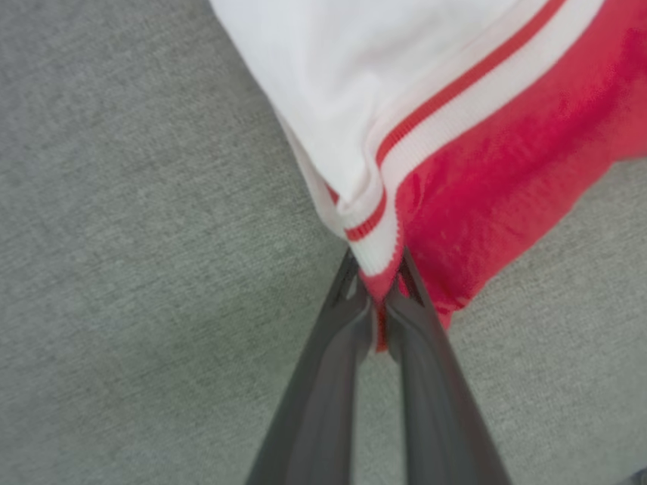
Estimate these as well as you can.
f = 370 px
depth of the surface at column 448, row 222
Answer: 10.2 centimeters
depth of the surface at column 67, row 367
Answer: 12.1 centimeters
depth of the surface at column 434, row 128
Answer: 9.5 centimeters
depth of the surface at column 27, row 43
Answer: 9.9 centimeters
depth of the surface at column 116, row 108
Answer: 10.1 centimeters
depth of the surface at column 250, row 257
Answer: 11.1 centimeters
